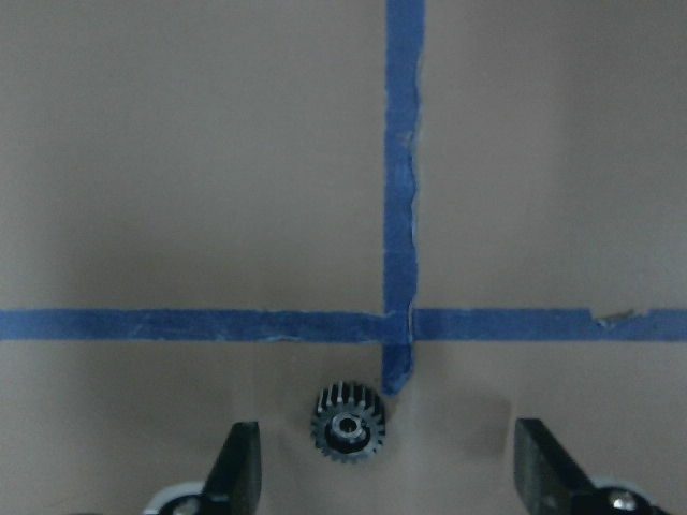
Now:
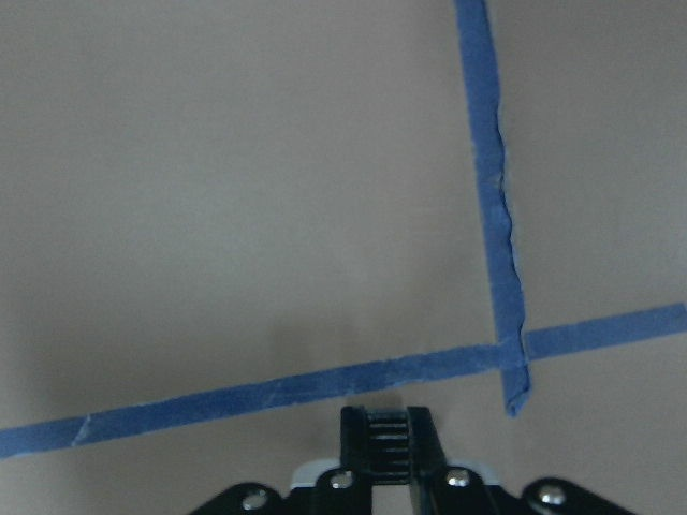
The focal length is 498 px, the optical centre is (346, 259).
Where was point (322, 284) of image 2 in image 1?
[206, 218]
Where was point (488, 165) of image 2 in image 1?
[400, 120]
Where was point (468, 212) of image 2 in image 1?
[371, 168]
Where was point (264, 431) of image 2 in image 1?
[127, 363]
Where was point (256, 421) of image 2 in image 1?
[119, 350]
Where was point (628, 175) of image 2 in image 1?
[550, 158]
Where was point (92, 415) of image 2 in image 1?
out of view
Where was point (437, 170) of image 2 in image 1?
[344, 115]
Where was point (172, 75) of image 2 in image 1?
out of view
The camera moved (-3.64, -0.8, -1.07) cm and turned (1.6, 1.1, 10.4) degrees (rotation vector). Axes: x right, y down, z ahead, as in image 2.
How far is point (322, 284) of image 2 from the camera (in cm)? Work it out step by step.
Match in image 1: (206, 218)
Lens distortion: small
Corrected for the turn = (206, 218) rotated by (-1.6, -1.1, -10.4) degrees = (192, 259)
Shift in x = 192 - 322 = -130 px
Pixels from centre = 192 - 346 = -154 px
Depth = (focal length * move right - pixels from centre * move ahead) / shift = (498 * (-3.64) - (-154) * (-1.07)) / (-130) = (-1812.72 - 164.78) / (-130) = -1977.5 / (-130) = 15.2 cm
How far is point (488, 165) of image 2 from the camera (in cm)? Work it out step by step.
Match in image 1: (400, 120)
Lens distortion: small
Corrected for the turn = (400, 120) rotated by (-1.6, -1.1, -10.4) degrees = (366, 128)
Shift in x = 366 - 488 = -122 px
Pixels from centre = 366 - 346 = 20 px
Depth = (focal length * move right - pixels from centre * move ahead) / shift = (498 * (-3.64) - 20 * (-1.07)) / (-122) = (-1812.72 - (-21.4)) / (-122) = -1791.32 / (-122) = 14.7 cm
